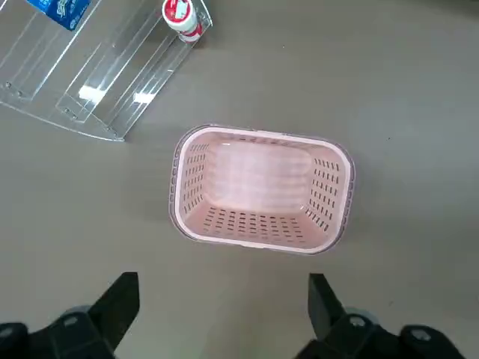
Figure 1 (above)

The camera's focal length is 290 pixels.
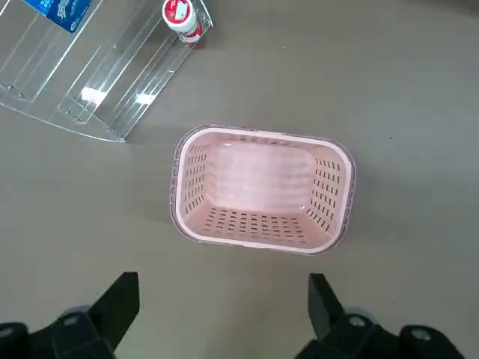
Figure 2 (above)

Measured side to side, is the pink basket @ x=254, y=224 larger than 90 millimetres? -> yes
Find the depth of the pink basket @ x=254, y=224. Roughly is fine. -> 591 millimetres
